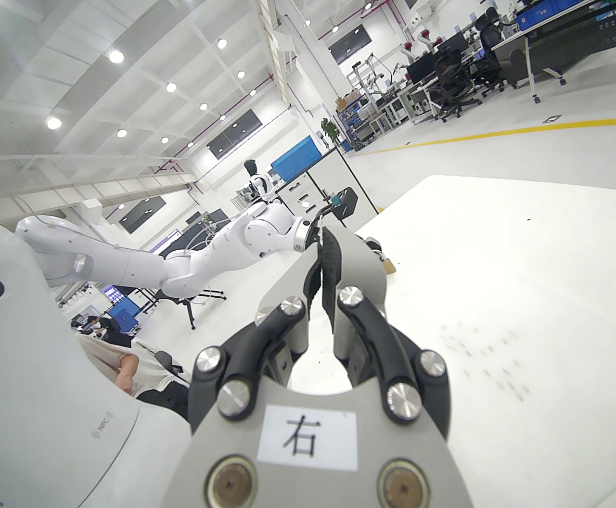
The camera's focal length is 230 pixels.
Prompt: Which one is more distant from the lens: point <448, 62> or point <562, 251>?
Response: point <448, 62>

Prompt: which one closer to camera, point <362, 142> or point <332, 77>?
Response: point <332, 77>

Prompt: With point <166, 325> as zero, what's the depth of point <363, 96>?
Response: 89 centimetres

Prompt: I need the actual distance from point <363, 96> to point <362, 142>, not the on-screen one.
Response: 103 centimetres

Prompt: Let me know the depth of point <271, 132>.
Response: 598 centimetres

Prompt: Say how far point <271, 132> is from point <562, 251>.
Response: 658 centimetres

